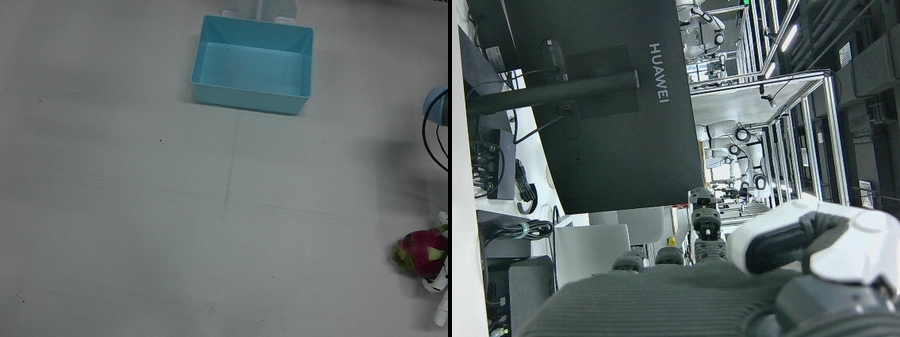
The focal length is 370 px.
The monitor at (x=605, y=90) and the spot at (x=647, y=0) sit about 0.176 m from each other.
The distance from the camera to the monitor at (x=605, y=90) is 0.652 m.
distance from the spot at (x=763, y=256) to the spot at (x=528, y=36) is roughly 0.740 m
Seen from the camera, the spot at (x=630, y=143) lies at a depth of 0.752 m.
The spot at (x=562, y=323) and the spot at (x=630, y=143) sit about 0.672 m from each other.
